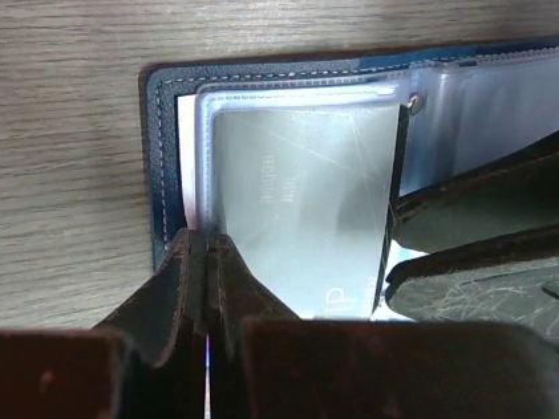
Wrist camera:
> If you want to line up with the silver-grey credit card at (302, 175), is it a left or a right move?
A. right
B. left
A.
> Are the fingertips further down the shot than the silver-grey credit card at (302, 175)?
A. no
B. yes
B.
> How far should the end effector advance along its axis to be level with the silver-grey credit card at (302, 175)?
0.5 inches
